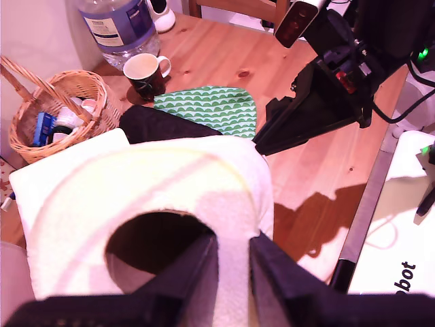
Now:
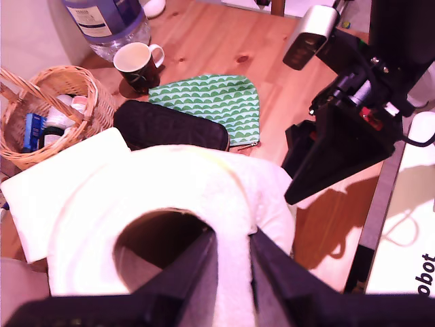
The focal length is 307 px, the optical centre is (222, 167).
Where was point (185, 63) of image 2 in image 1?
[189, 75]
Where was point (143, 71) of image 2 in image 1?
[150, 79]
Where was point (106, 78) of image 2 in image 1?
[115, 85]
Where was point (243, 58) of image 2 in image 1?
[244, 73]
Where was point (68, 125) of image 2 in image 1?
[76, 125]
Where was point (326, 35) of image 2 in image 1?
moved
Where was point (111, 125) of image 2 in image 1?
[117, 126]
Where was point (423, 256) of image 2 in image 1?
[403, 264]
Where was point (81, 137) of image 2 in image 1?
[88, 135]
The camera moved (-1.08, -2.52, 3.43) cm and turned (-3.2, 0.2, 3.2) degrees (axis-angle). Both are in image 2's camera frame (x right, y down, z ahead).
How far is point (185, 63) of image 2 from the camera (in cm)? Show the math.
Same point in image 1: (189, 75)
Lens distortion: small
Corrected for the turn = (189, 75) rotated by (3.2, -0.2, -3.2) degrees = (182, 58)
Disparity in y = 58 − 63 = -5 px, too small to triangulate
Depth ≈ 73.7 cm
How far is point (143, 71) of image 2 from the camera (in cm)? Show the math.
Same point in image 1: (150, 79)
Lens distortion: small
Corrected for the turn = (150, 79) rotated by (3.2, -0.2, -3.2) degrees = (142, 64)
Disparity in y = 64 − 71 = -7 px, too small to triangulate
Depth ≈ 65.1 cm
